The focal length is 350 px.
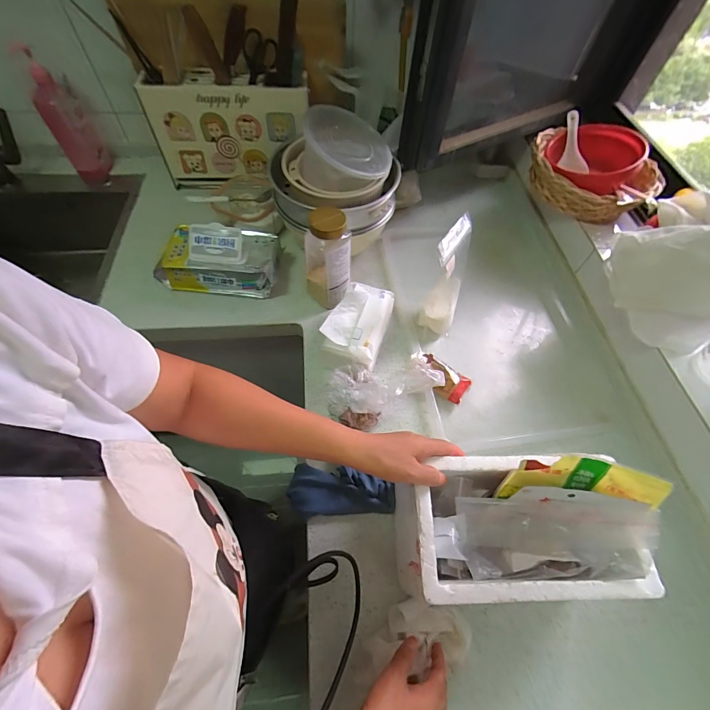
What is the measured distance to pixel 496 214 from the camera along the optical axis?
0.912m

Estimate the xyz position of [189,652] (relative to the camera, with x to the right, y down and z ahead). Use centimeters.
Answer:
(-8.3, 15.0, 17.7)

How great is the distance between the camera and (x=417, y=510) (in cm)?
39.3

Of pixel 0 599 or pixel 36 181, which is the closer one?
pixel 0 599

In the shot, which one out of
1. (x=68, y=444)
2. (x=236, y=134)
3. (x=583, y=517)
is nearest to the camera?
(x=68, y=444)

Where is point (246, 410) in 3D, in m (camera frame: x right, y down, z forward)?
(-0.114, 0.058, 0.366)

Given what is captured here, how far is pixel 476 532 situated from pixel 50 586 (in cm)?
40.0

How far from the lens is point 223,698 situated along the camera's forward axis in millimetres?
210

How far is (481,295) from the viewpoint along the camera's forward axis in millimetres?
838

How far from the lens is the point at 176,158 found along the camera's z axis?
0.824 m

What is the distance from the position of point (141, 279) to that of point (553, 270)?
3.369ft

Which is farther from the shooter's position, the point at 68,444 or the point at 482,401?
the point at 482,401

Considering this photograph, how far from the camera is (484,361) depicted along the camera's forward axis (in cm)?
69.1

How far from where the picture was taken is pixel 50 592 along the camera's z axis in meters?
0.156

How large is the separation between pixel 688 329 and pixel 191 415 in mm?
742

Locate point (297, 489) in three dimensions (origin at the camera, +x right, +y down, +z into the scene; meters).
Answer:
(-0.088, 0.208, 0.542)

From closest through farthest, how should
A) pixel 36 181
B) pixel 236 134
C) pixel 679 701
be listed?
pixel 679 701, pixel 236 134, pixel 36 181

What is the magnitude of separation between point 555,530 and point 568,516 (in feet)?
0.069

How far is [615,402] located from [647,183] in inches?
18.89

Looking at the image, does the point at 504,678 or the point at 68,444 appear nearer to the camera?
the point at 68,444

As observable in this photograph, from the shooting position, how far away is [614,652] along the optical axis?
1.534 feet

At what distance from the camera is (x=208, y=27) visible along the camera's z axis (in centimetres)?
65.2

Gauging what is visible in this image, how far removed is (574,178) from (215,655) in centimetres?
90.9
